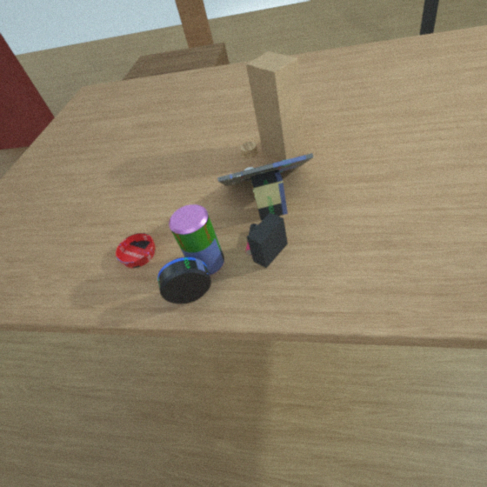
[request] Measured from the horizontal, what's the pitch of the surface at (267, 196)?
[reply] 90°.
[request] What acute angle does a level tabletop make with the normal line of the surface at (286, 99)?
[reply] 0°.
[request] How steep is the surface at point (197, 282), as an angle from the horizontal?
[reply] 90°.
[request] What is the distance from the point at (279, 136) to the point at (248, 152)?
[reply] 0.103 m.
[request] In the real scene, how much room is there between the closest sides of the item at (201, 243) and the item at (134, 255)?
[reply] 0.082 m.
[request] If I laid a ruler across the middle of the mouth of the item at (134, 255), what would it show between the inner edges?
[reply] 0.074 m.
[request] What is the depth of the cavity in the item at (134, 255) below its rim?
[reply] 0.019 m.
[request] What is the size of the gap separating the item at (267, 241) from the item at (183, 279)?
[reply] 0.080 m.
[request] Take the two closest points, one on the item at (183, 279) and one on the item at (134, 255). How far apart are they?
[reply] 0.098 m.
